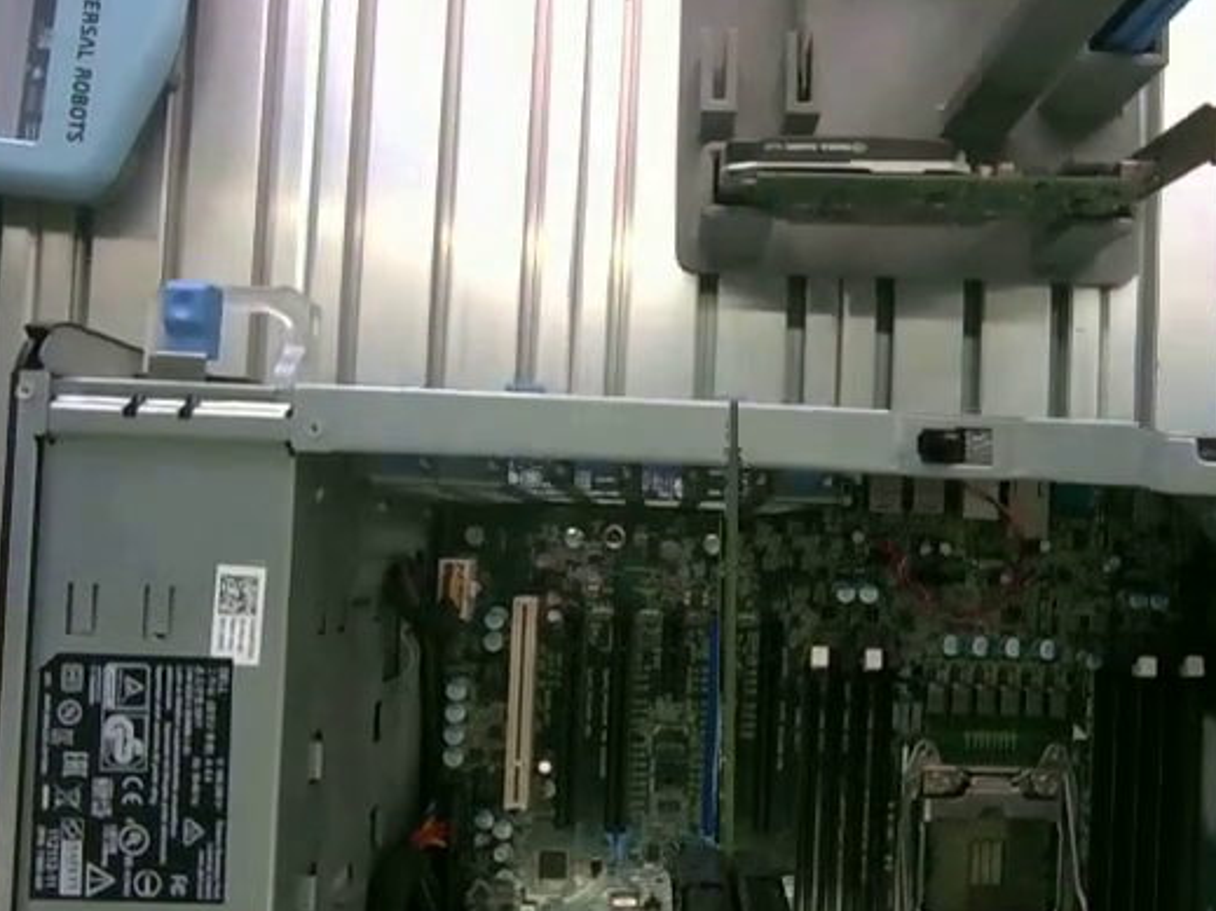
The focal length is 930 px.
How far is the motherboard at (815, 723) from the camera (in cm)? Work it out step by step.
Real span ≈ 27.9 cm
Edges: (430, 714), (1093, 730)
Apparent span = sqrt((1093 - 430)^2 + (730 - 714)^2) = 663 px
Distance from the camera = focal length * real span / apparent span = 930 * 27.9 / 663 = 39.1 cm
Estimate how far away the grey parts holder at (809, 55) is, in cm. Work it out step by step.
Real span ≈ 20.8 cm
Edges: (680, 122), (1139, 122)
Apparent span = 1139 - 680 = 459 px
Distance from the camera = focal length * real span / apparent span = 930 * 20.8 / 459 = 42.1 cm
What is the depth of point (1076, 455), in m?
0.242
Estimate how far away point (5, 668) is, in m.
0.236
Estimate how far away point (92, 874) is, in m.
0.237
